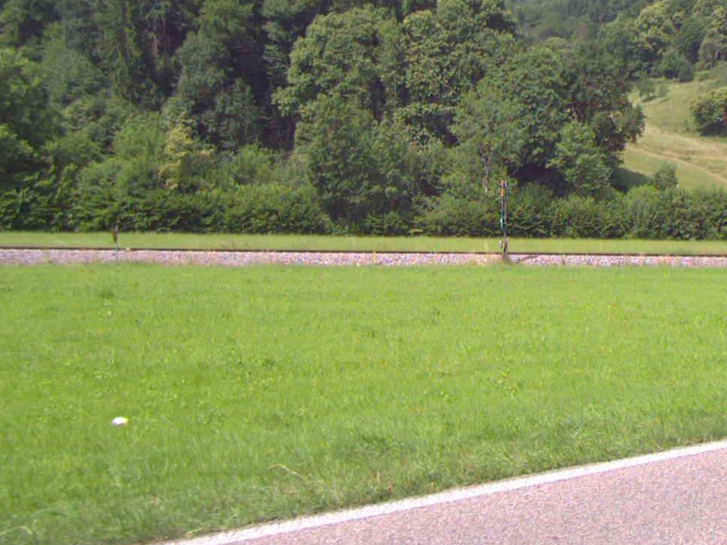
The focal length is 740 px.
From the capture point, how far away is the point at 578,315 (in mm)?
17653

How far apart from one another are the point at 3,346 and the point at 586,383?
31.5ft

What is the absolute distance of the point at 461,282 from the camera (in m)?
26.9

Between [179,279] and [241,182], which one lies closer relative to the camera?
[179,279]

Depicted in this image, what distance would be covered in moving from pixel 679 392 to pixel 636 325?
9.55 meters

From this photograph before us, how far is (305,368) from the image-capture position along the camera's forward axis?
1155 centimetres

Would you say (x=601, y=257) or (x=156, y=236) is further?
(x=156, y=236)

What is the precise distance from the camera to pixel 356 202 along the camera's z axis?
77014 mm

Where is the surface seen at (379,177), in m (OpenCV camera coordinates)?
(1.80, -9.52, 77.10)

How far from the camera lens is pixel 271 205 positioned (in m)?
74.0

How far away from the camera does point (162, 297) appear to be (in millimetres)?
21341

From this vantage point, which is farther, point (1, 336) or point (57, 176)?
point (57, 176)

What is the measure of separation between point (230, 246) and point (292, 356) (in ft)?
104

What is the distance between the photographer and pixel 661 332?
15.2 metres

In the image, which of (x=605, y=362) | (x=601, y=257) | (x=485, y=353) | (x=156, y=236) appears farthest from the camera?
(x=156, y=236)

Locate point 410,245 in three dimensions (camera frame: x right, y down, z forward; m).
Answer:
(2.92, -1.55, 43.90)

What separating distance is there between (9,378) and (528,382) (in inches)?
282

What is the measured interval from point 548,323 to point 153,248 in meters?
29.4

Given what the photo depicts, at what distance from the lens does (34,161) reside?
3050 inches

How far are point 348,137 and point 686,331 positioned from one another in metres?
62.1

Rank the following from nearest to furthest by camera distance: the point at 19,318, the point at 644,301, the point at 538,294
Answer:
the point at 19,318
the point at 644,301
the point at 538,294

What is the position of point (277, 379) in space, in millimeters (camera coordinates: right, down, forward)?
(-1183, 1461, 10746)

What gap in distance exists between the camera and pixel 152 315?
57.7 feet
